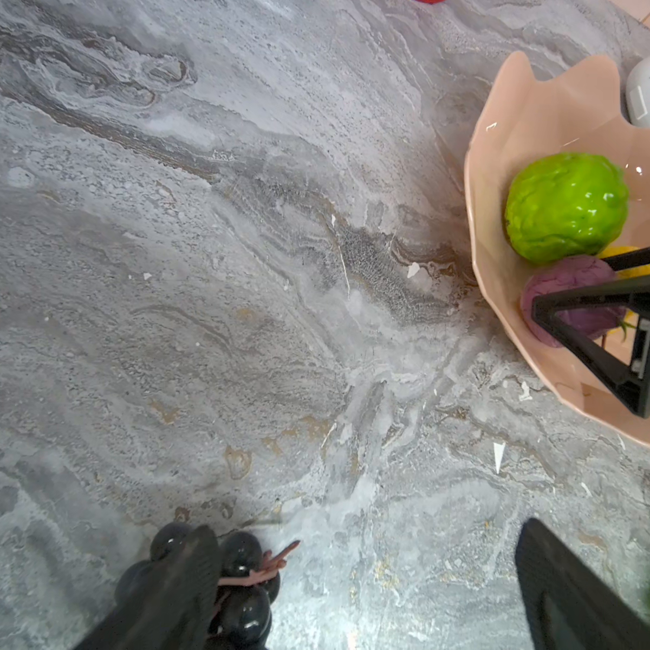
[request] Measured directly from the gripper's fingertips, is the fruit bowl at <541, 118> more than 21 in away?
A) Yes
B) No
[reply] B
[request] Does shifting the gripper rightward move it toward the bumpy lime-green ball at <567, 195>?
A) No
B) Yes
[reply] B
